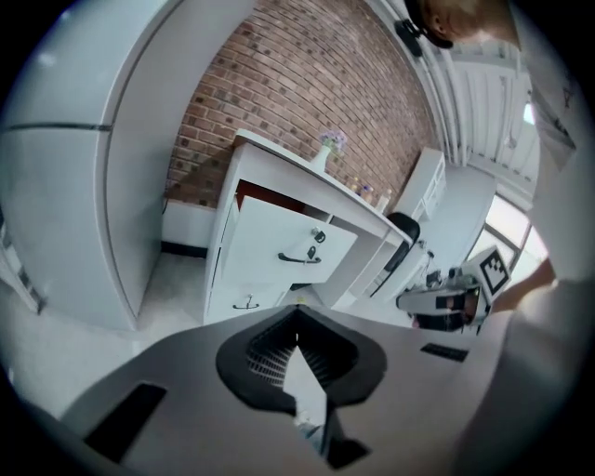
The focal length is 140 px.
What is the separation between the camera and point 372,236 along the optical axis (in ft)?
2.70

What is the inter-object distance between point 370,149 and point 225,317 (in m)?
1.54

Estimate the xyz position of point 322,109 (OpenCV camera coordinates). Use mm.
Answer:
(154, -819, 716)

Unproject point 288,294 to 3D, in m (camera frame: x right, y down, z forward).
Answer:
(-0.068, 0.413, 0.949)

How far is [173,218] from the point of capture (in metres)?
0.66

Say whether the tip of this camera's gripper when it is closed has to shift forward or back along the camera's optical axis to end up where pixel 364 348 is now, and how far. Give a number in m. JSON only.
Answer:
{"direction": "back", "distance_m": 0.063}

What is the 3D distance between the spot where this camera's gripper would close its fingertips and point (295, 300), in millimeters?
909

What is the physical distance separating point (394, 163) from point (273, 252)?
5.465ft

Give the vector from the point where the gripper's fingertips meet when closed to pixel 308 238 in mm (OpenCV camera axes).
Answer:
(12, -48, 175)

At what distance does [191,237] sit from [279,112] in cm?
91.7

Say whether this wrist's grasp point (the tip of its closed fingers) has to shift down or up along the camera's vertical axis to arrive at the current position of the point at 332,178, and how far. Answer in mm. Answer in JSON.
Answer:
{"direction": "up", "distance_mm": 191}

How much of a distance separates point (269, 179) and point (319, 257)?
219 millimetres

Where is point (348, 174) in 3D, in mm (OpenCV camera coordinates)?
(414, -513, 1074)

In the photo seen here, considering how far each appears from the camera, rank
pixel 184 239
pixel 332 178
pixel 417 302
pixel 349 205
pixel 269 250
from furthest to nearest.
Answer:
pixel 184 239 > pixel 349 205 > pixel 332 178 > pixel 269 250 > pixel 417 302

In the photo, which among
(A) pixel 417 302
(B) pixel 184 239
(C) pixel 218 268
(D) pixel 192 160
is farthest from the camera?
(B) pixel 184 239

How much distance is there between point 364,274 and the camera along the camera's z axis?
42.97 inches

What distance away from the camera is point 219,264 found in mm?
366

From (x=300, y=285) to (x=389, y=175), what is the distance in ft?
4.73

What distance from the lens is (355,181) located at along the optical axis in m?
1.12

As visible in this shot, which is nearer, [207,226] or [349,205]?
[349,205]

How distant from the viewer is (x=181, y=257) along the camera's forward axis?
29.53 inches

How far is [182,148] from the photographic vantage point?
0.53 m

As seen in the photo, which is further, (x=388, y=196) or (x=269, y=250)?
(x=388, y=196)

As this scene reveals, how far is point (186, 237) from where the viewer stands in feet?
2.44

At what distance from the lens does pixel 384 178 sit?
1.29 meters

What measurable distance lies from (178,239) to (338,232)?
93.3cm
